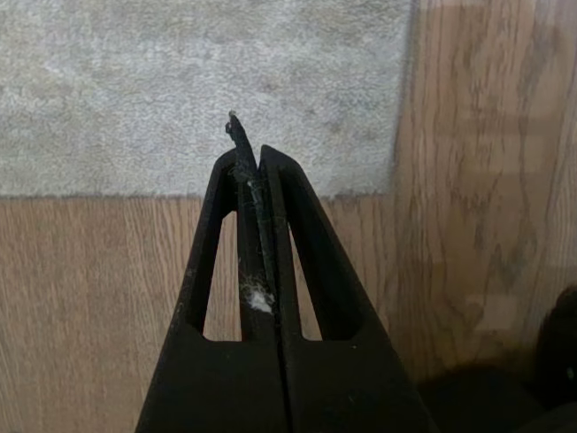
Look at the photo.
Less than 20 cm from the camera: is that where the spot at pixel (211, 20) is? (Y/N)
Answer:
N
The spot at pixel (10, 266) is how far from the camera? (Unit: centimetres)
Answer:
51.3 cm
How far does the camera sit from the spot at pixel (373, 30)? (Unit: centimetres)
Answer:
44.8 cm
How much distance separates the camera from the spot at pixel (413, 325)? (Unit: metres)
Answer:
0.591 m
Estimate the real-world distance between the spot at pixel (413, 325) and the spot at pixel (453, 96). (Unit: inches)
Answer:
8.9 in
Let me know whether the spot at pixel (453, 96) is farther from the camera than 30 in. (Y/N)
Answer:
N
